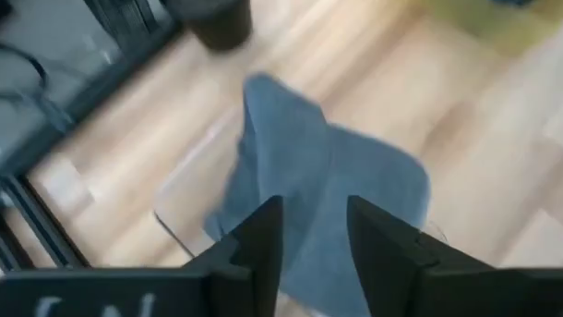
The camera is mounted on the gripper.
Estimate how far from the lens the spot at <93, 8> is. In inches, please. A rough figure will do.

Depth: 53 inches.

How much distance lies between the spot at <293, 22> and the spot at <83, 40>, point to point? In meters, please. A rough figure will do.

About 1.61 meters.

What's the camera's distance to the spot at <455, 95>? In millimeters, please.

The depth is 381 millimeters.

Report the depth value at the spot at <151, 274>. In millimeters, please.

Estimated at 35 millimeters.

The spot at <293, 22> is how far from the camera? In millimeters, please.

The depth is 453 millimeters.

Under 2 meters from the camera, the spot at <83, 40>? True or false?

True.

